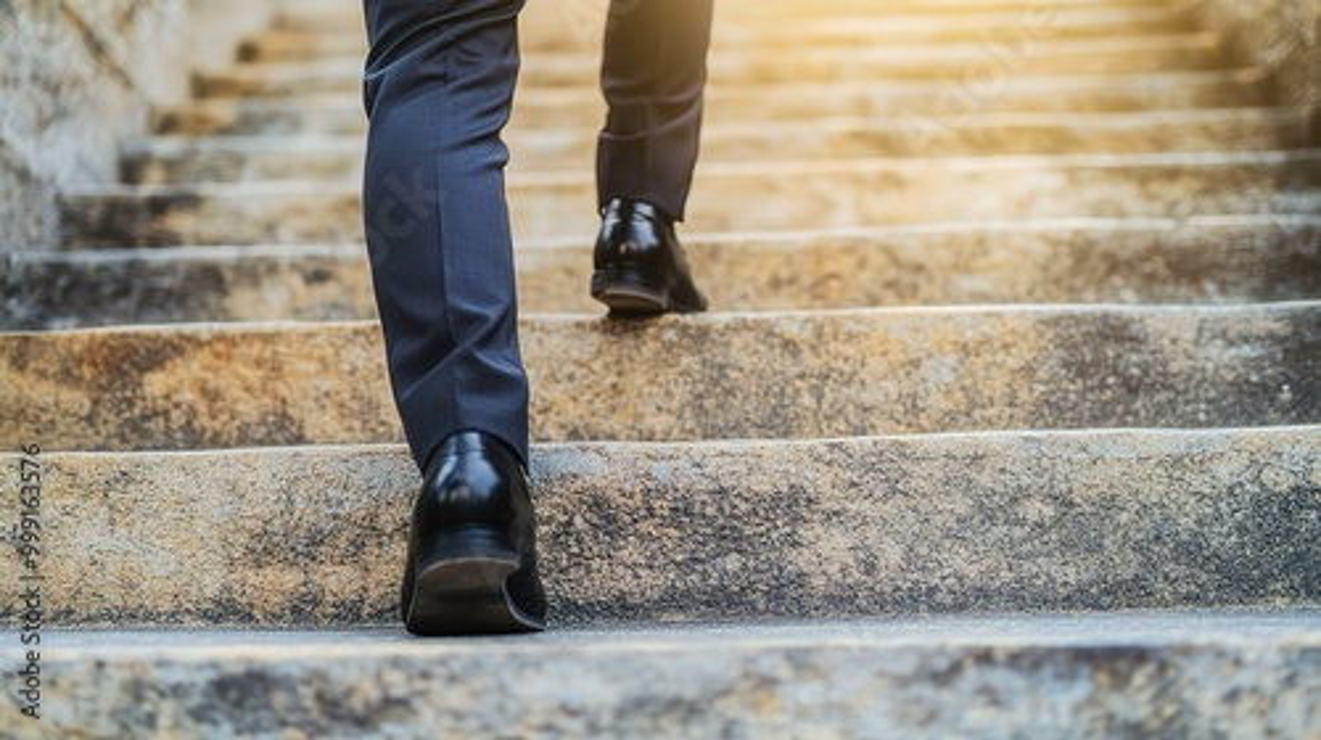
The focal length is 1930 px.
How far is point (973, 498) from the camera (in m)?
1.624
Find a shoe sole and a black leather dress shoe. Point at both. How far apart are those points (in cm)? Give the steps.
Shoe sole: at (468, 595), depth ≈ 138.7 cm
Black leather dress shoe: at (474, 545), depth ≈ 135.0 cm
Difference in the image plane ≈ 4.0 cm
Depth difference = 138.7 - 135.0 = 3.7 cm
Distance = √(difference in the image plane² + depth difference²) = √(4.0² + 3.7²) = 5.4 cm
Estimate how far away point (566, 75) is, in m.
3.340
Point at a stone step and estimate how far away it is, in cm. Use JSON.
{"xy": [756, 101], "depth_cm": 307.4}
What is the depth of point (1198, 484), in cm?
161.9
